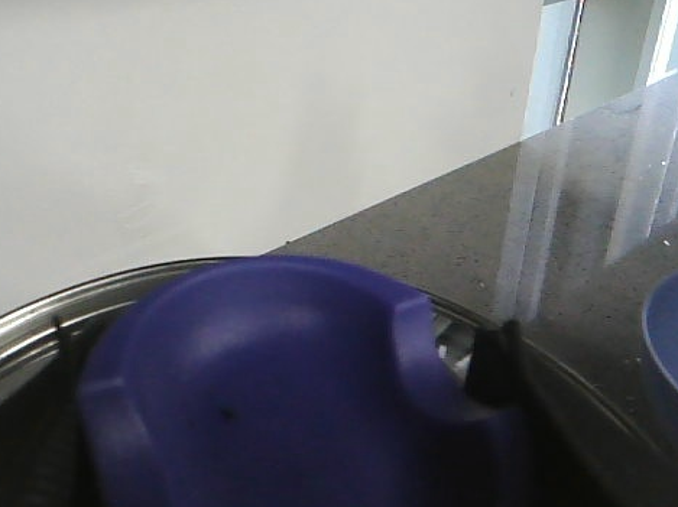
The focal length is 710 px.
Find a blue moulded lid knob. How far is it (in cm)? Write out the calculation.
Location: (271, 402)
Edge pixels: (80, 401), (473, 401)
Apparent size = 473 - 80 = 393 px
True size ~ 4.9 cm
Depth = focal length * true size / apparent size = 710 * 4.9 / 393 = 8.9 cm
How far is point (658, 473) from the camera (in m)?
0.072
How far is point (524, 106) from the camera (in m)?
0.769
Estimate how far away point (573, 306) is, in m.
0.531
